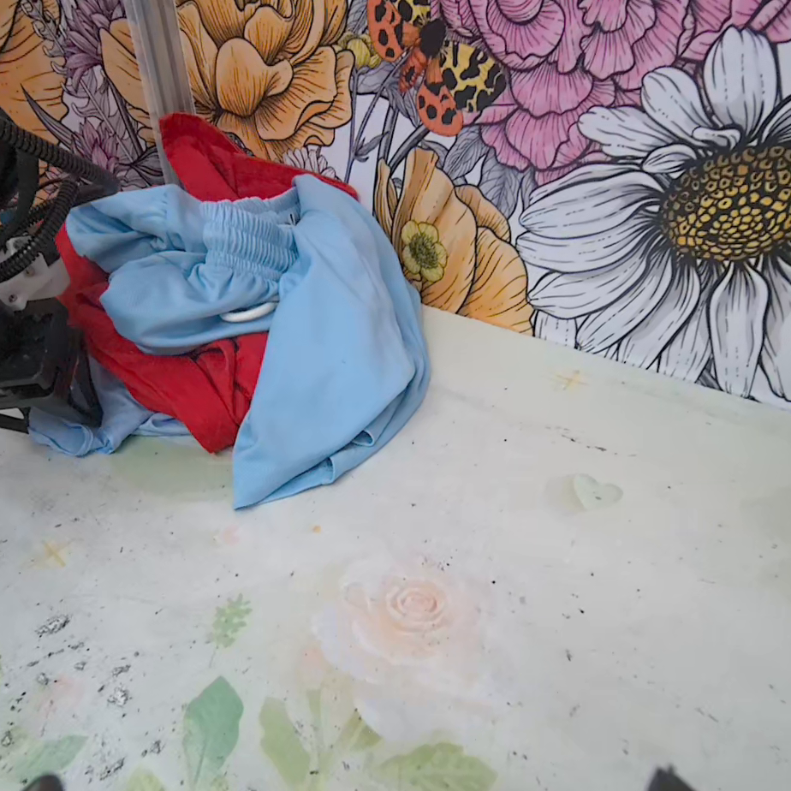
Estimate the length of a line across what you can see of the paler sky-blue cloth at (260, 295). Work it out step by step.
Actual size ≈ 22.5 cm
Opposite edges: (197, 200), (366, 457)
Size in pixels = √((366 − 197)² + (457 − 200)²) = 308 px
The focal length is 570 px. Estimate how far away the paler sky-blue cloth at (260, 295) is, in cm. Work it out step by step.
Distance from the camera = focal length × actual size ÷ size in pixels = 570 × 22.5 ÷ 308 = 41.6 cm
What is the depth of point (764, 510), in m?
0.380
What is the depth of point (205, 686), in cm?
30.9
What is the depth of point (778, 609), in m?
0.326
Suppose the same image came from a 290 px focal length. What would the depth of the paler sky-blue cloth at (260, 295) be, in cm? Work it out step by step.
Distance from the camera = focal length × actual size ÷ size in pixels = 290 × 22.5 ÷ 308 = 21.2 cm
